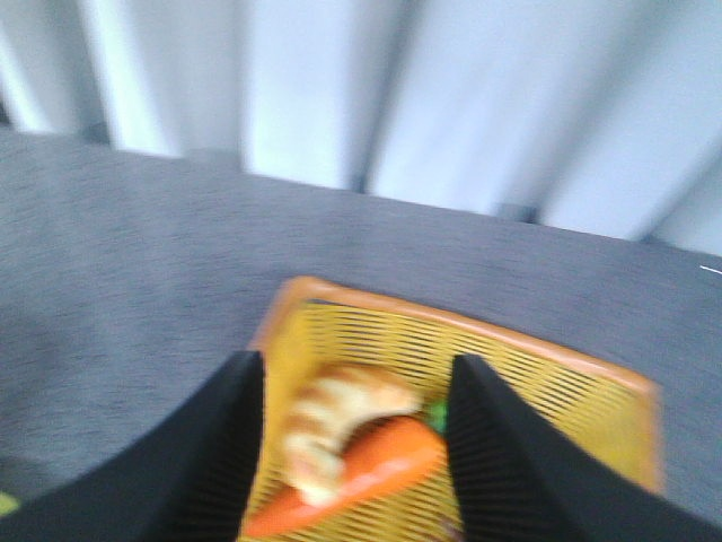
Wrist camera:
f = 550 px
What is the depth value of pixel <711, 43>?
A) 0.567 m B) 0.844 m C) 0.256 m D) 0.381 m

D)

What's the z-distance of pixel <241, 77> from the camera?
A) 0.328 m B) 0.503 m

B)

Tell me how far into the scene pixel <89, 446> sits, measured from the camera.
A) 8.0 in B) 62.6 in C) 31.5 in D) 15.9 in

D)

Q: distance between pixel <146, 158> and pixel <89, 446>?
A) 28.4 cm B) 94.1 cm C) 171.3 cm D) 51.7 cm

A)

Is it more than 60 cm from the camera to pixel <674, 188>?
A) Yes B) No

B)

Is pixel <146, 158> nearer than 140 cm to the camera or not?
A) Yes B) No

A)

